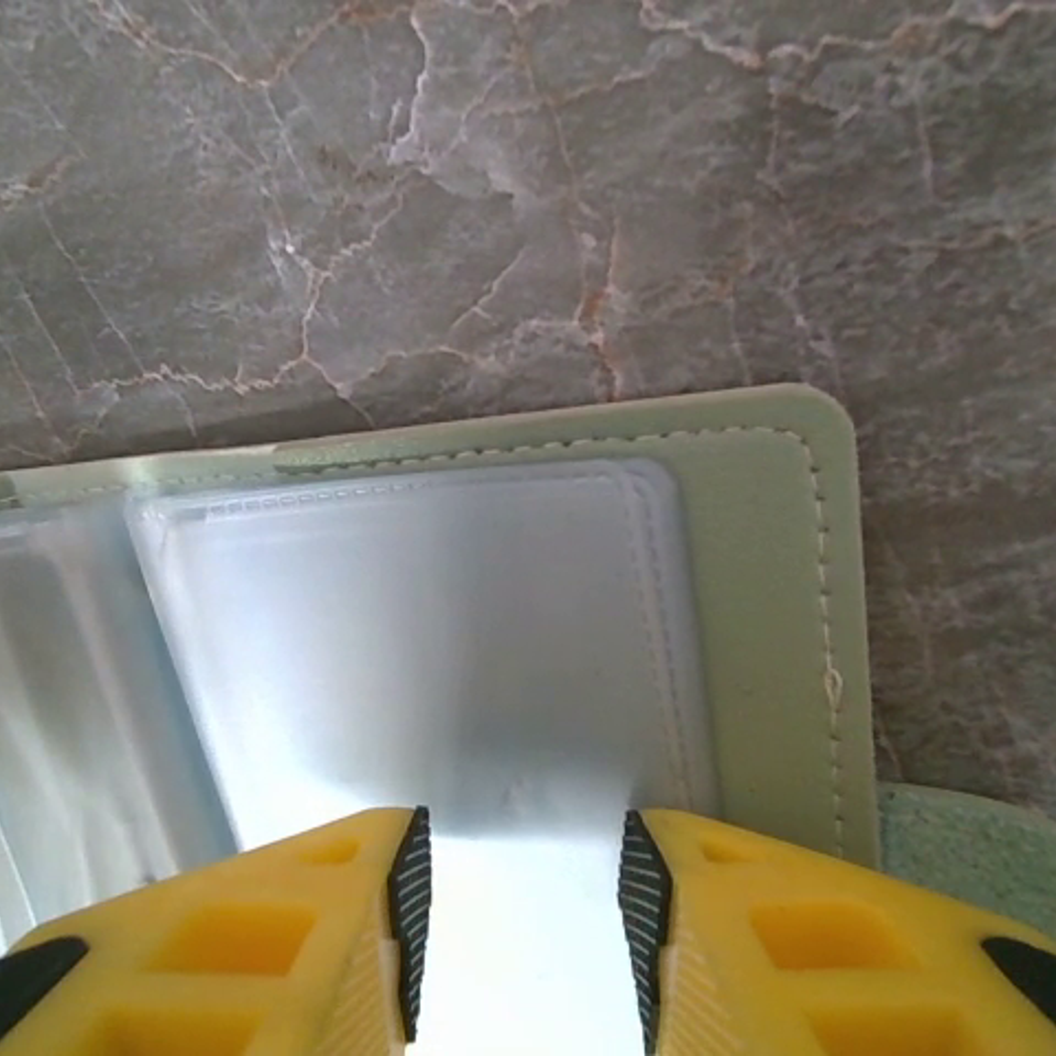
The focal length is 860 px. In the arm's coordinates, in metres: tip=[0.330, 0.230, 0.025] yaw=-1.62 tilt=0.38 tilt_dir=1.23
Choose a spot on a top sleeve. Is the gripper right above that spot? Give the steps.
Top sleeve: at (410, 639)
Going straight down, the gripper lands at: (546, 817)
Error right in the image ~ -0.016 m
Error up in the image ~ 0.019 m
Image right, in the arm's axes = (cos(yaw), sin(yaw)) = (cos(-1.62), sin(-1.62)) = (-0.049, -0.999)
Image up, in the arm's axes = (-sin(yaw), cos(yaw)) = (0.999, -0.049)
Move = error right * image right + error up * image up = -0.016 * (-0.049, -0.999) + 0.019 * (0.999, -0.049) = (0.020, 0.015) m
Goal = tip + move = (0.330, 0.230) + (0.020, 0.015) = (0.350, 0.245) m
Distance to move = sqrt(0.020**2 + 0.015**2) = 0.025 m
Lined up (within 0.02 m)? 0.025 >= 0.02, so no
